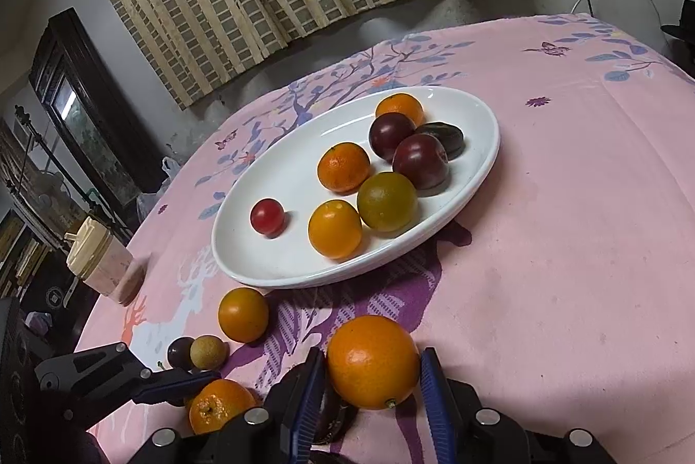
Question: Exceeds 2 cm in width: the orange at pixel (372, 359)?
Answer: yep

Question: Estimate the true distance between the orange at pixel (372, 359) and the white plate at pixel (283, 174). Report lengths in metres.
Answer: approximately 0.269 m

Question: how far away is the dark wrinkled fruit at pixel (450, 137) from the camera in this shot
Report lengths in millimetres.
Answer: approximately 221 mm

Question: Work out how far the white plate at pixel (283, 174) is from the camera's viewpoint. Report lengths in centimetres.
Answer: approximately 32.2 cm

